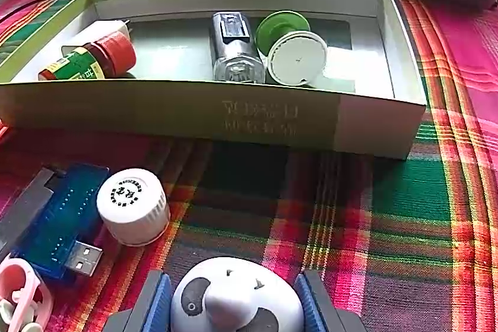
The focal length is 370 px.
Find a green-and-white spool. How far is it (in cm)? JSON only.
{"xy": [291, 50], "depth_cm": 17.9}
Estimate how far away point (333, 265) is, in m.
0.13
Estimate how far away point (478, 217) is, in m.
0.14
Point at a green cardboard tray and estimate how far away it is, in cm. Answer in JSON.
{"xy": [208, 118], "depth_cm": 16.8}
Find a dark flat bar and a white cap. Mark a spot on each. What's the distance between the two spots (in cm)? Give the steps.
Dark flat bar: pixel (3, 240), depth ≈ 14.1 cm
White cap: pixel (134, 204), depth ≈ 13.5 cm
Difference in the image plane ≈ 6.8 cm
Depth difference = 14.1 − 13.5 = 0.6 cm
Distance = √(difference in the image plane² + depth difference²) = √(6.8² + 0.6²) = 6.8 cm
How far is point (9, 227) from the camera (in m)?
0.14
